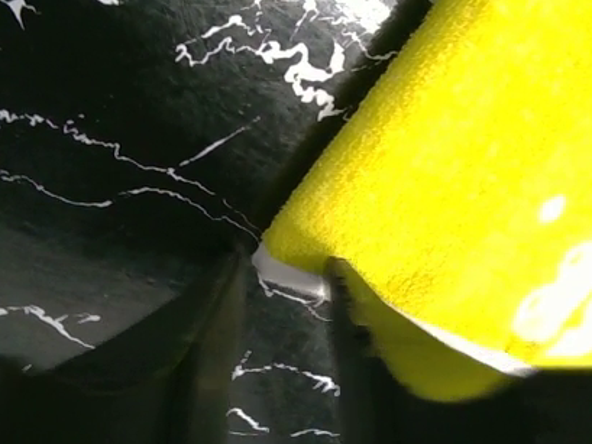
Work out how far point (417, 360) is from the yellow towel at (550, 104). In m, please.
0.097 m
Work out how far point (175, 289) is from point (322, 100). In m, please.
0.063 m
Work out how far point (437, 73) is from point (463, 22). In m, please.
0.013 m
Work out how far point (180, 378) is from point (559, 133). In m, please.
0.126 m
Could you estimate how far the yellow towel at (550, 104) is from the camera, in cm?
14.6 cm
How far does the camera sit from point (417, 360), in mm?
79 mm
